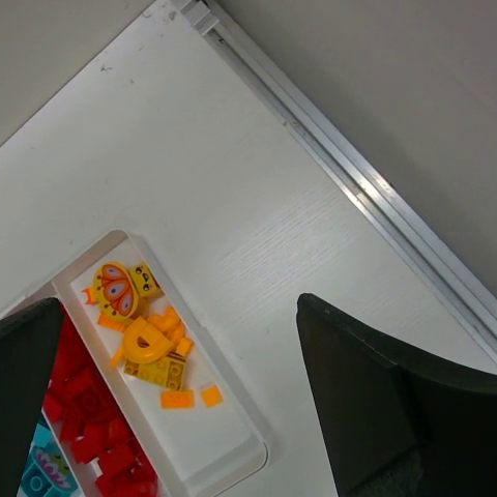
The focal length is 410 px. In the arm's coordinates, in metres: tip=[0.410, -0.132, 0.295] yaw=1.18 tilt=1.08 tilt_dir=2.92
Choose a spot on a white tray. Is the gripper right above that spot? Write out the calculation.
White tray: at (201, 449)
Going straight down, the gripper lands at: (273, 317)
Gap right in the image: about -0.075 m
Gap up in the image: about -0.127 m
Image right, in the arm's axes = (cos(yaw), sin(yaw)) = (cos(1.18), sin(1.18)) = (0.381, 0.925)
Image up, in the arm's axes = (-sin(yaw), cos(yaw)) = (-0.925, 0.381)
Move = gap right * image right + gap up * image up = -0.075 * (0.381, 0.925) + (-0.127) * (-0.925, 0.381) = (0.089, -0.118) m
New position = tip + move = (0.410, -0.132) + (0.089, -0.118) = (0.499, -0.250) m
Length of the move = sqrt(0.089^2 + (-0.118)^2) = 0.148 m
Lined up (within 0.02 m)? 0.148 >= 0.02, so no
